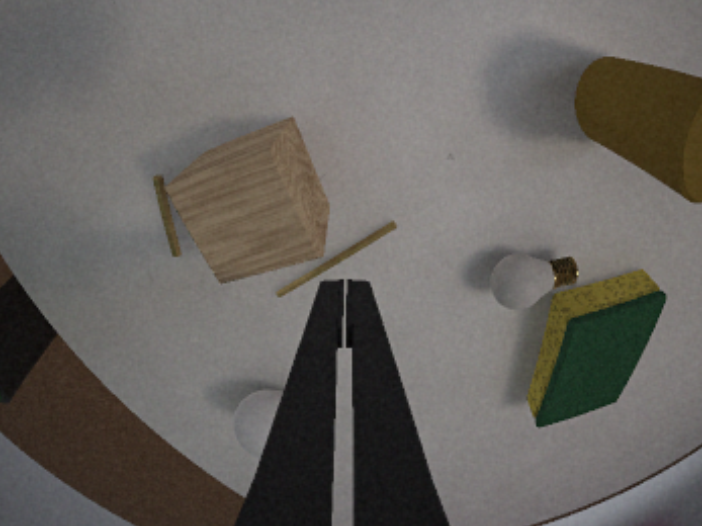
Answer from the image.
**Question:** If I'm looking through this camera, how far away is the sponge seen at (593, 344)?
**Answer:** 14.1 centimeters

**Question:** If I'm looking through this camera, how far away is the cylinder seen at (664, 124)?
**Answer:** 6.3 centimeters

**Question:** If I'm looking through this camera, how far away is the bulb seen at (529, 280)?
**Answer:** 12.4 centimeters

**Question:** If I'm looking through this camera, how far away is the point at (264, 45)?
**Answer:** 9.7 centimeters

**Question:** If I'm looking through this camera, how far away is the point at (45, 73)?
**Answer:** 9.5 centimeters

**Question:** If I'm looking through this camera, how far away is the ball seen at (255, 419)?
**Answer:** 16.5 centimeters

